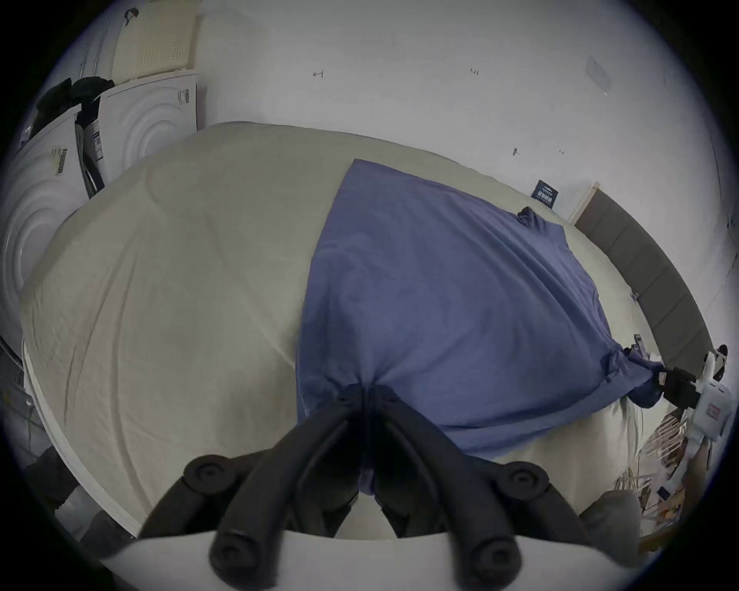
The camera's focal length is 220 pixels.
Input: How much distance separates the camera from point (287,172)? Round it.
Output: 33 cm
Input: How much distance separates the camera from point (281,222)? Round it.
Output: 24 cm
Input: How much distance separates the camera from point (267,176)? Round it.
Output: 31 cm
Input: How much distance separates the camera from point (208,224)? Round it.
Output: 21 cm
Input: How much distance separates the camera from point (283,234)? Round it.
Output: 22 cm
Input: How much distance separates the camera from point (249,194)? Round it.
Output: 26 cm
